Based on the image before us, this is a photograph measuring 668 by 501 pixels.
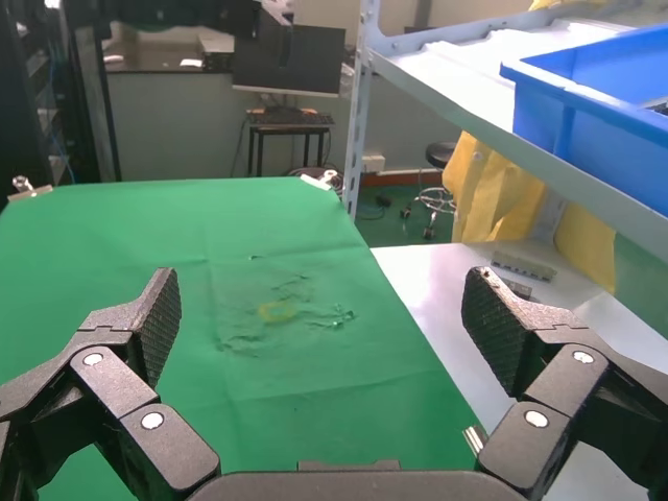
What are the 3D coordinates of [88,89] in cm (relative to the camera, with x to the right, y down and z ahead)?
(-113.5, -74.6, 201.3)

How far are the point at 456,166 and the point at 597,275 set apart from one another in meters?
0.355

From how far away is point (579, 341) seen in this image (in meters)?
0.111

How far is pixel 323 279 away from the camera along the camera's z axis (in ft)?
2.160

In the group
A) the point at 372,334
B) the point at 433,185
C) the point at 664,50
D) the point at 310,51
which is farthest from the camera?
the point at 433,185

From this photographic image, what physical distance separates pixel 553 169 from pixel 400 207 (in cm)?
230.4

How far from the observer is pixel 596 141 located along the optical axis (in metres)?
0.321

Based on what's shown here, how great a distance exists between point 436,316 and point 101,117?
2.011 m

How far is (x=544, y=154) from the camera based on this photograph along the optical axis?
1.202 feet

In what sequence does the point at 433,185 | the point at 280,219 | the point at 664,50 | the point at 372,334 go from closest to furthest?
the point at 664,50 < the point at 372,334 < the point at 280,219 < the point at 433,185

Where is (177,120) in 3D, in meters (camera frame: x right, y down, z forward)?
(-0.799, -0.665, 2.274)

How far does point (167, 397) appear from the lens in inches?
18.03

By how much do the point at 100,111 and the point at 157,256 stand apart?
1.798 meters

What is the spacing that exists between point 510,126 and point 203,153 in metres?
2.205

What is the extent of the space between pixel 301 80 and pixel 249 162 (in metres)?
0.537

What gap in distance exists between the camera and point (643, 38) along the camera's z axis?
406 mm

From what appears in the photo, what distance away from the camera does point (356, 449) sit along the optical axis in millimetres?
439

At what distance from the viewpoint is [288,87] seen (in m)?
2.148

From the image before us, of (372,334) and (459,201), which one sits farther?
(459,201)

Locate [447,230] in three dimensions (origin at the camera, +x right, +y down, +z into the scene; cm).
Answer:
(59.5, -10.7, 247.5)

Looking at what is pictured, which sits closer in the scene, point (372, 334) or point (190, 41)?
point (372, 334)

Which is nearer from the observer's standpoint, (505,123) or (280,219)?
(505,123)

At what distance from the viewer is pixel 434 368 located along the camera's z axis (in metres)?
0.539
